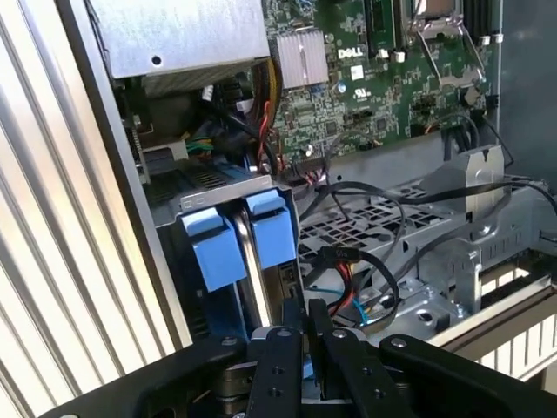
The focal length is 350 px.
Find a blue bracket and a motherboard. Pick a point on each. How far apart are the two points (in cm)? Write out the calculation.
Blue bracket: pixel (210, 230), depth ≈ 16.5 cm
Motherboard: pixel (366, 83), depth ≈ 33.1 cm
Difference in the image plane ≈ 17.8 cm
Depth difference = 33.1 − 16.5 = 16.6 cm
Straight-line distance = √(difference in the image plane² + depth difference²) = √(17.8² + 16.6²) = 24.3 cm
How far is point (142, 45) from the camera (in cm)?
12.4
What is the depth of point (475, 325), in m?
0.240
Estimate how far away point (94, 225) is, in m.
0.293
